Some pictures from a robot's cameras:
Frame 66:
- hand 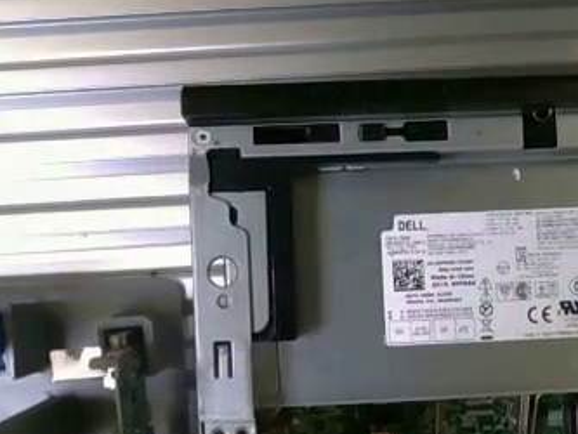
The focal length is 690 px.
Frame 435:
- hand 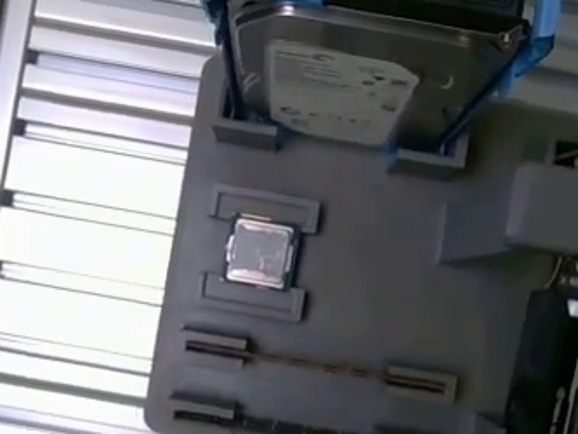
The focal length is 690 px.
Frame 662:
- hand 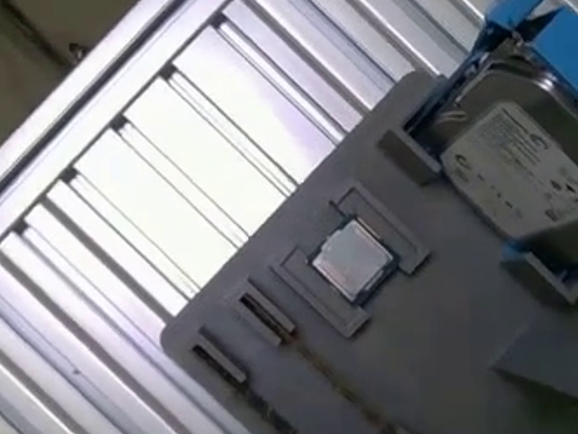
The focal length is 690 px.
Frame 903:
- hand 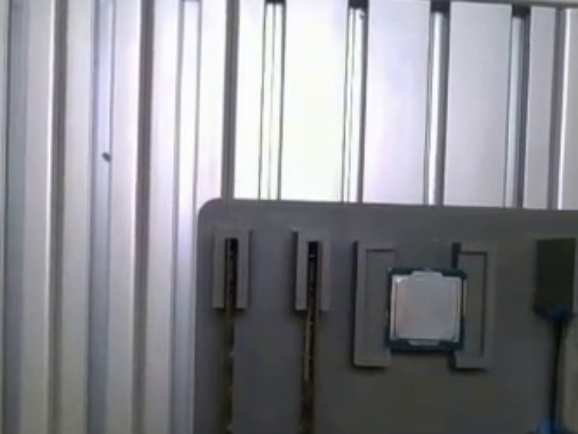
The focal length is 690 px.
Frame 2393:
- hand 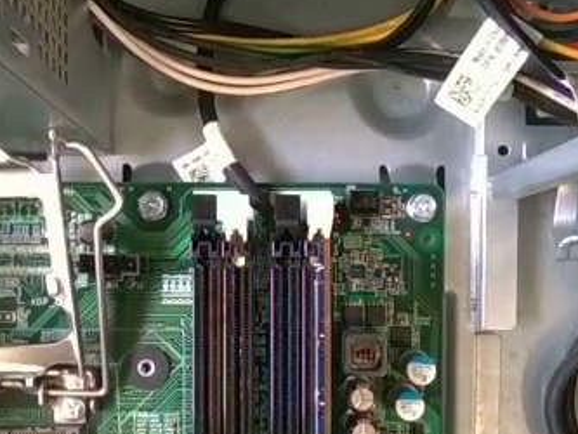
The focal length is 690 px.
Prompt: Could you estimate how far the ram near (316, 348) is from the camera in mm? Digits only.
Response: 169

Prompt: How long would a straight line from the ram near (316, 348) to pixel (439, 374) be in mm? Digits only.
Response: 40

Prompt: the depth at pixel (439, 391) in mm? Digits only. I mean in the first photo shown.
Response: 220

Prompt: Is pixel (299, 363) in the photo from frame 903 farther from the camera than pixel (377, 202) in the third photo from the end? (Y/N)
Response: N.

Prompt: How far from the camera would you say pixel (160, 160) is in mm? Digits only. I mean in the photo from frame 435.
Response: 381

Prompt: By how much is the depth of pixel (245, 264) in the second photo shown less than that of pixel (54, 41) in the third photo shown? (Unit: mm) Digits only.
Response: 694

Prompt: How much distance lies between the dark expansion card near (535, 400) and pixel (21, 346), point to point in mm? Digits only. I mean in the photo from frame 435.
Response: 268

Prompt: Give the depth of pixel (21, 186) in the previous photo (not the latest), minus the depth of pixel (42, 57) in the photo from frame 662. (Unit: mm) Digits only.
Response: -728

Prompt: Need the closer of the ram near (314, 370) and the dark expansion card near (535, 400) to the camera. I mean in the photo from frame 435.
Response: dark expansion card

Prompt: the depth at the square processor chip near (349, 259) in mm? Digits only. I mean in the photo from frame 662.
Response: 359

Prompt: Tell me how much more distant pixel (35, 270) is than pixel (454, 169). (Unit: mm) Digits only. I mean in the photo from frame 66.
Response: 147

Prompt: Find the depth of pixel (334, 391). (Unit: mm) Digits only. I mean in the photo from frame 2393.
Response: 180

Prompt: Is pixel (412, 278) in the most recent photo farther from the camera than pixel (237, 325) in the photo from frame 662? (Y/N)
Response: N.

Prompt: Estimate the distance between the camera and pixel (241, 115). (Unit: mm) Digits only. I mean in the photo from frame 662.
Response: 386

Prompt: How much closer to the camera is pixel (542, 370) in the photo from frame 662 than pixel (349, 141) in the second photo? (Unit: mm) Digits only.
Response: 55

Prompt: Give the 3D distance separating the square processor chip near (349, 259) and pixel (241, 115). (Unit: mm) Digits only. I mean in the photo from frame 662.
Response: 100

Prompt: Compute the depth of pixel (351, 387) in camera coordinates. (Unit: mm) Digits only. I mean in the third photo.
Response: 362

